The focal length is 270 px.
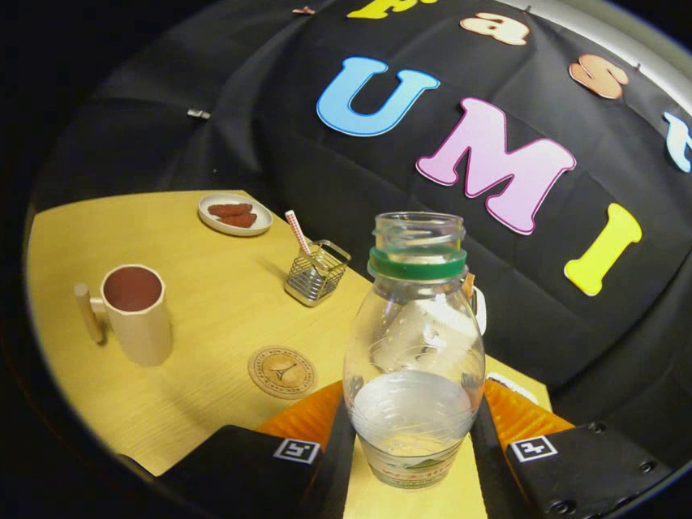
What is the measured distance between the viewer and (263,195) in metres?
0.829

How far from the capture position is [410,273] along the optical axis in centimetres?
8.5

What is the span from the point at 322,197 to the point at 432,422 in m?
0.709

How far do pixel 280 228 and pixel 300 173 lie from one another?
0.622 ft

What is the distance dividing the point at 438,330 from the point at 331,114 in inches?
30.45

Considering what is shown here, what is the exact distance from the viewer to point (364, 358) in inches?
3.75

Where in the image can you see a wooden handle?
(91, 315)

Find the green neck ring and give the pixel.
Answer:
(417, 272)

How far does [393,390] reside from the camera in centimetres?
8.6

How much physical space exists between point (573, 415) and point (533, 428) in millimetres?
894

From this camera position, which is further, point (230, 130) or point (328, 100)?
point (230, 130)

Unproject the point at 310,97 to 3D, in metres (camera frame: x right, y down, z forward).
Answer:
(-0.152, -0.574, 0.684)

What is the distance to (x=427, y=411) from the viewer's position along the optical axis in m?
0.081

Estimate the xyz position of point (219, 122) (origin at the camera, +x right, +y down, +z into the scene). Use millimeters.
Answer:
(-559, -619, 847)

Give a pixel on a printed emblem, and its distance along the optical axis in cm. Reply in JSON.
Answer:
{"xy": [282, 371], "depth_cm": 30.3}

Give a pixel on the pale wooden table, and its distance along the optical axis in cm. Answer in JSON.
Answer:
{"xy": [212, 324], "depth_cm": 33.5}

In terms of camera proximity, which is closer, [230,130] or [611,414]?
[611,414]

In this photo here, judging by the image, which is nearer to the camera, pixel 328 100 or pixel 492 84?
pixel 492 84

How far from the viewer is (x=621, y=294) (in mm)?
424

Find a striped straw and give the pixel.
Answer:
[297,231]

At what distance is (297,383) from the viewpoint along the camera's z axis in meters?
0.294

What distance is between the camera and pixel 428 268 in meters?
0.084
